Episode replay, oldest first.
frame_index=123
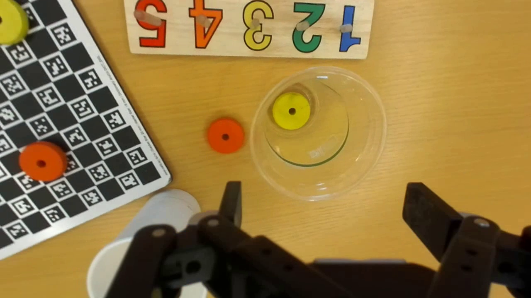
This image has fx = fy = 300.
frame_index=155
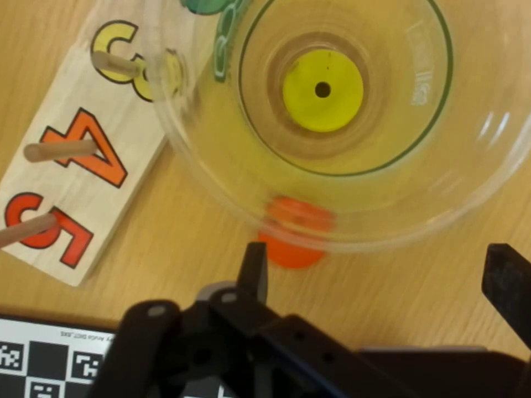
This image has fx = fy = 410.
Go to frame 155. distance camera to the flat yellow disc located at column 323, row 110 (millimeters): 188
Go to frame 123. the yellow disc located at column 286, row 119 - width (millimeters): 39
